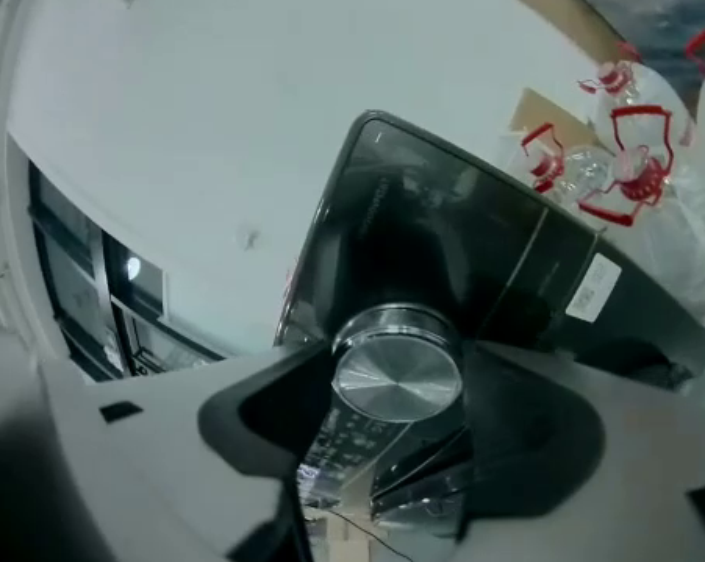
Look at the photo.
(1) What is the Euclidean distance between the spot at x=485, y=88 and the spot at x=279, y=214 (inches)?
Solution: 34.9 inches
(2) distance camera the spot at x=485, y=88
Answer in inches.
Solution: 20.9 inches
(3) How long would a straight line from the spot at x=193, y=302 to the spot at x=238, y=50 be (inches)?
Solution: 63.1 inches
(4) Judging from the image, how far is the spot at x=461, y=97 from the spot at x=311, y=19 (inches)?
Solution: 23.2 inches
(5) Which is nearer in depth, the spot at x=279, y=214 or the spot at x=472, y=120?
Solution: the spot at x=472, y=120
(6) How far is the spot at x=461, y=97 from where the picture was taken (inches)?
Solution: 22.3 inches
